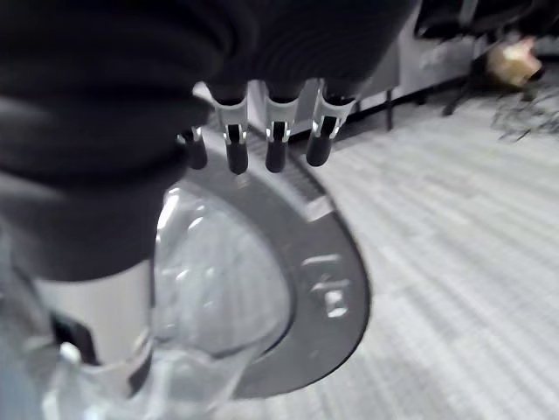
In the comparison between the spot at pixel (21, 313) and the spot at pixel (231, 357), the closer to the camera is the spot at pixel (21, 313).
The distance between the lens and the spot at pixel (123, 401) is 97 millimetres.
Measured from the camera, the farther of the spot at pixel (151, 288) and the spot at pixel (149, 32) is the spot at pixel (151, 288).
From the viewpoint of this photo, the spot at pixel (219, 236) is 159 millimetres away.
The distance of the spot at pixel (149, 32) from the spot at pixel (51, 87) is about 17 millimetres.
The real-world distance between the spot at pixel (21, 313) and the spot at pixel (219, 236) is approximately 100 millimetres.
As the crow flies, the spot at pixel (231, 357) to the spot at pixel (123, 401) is 91 millimetres.
